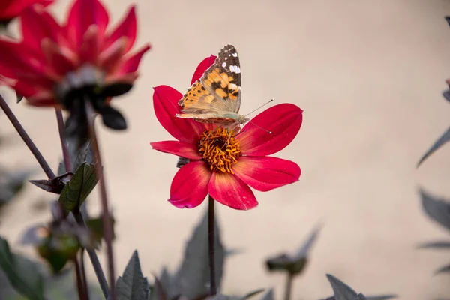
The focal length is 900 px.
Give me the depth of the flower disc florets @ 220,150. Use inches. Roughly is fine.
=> About 15 in.
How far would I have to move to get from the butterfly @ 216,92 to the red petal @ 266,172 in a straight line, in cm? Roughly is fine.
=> About 4 cm apart.
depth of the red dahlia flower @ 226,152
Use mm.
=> 375 mm from the camera.
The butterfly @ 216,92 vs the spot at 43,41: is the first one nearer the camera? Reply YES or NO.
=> NO
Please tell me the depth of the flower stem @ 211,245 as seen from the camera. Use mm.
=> Roughly 340 mm from the viewpoint.
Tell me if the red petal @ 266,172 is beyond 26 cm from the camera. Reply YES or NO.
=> YES
